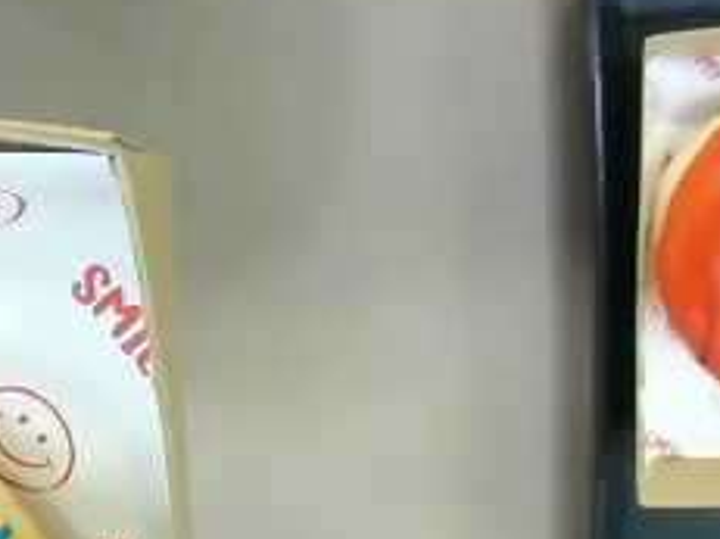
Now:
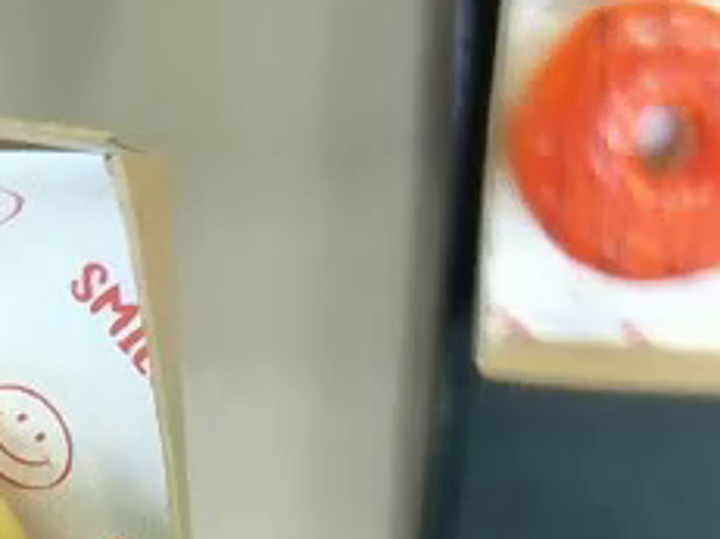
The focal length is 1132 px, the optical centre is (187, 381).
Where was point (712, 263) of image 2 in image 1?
out of view
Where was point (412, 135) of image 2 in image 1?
[547, 265]
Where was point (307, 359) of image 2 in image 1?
[454, 499]
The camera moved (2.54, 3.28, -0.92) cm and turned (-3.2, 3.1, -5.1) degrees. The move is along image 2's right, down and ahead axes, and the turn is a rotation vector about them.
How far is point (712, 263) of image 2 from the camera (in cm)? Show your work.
Match in image 1: out of view, so can't triangulate
Estimated depth ~ 32.3 cm
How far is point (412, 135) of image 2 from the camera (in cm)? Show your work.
Match in image 1: (547, 265)
Lens distortion: too large to triangulate
Estimated depth ~ 35.6 cm
